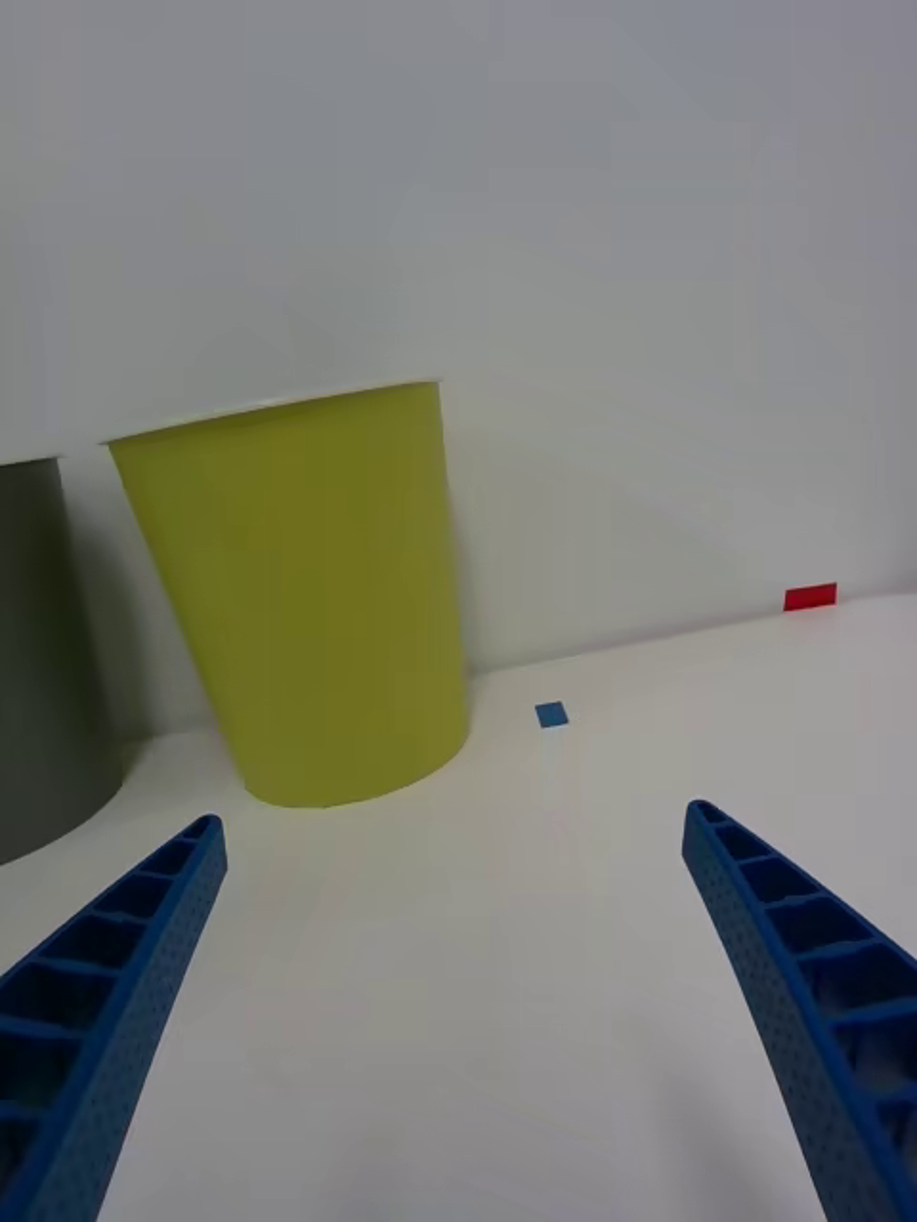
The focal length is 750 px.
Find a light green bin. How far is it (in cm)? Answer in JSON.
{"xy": [308, 592], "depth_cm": 40.7}
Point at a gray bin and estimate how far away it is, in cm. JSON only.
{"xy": [37, 667], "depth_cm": 44.8}
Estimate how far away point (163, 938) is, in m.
0.116
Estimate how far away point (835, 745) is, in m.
0.415
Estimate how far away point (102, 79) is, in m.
0.473
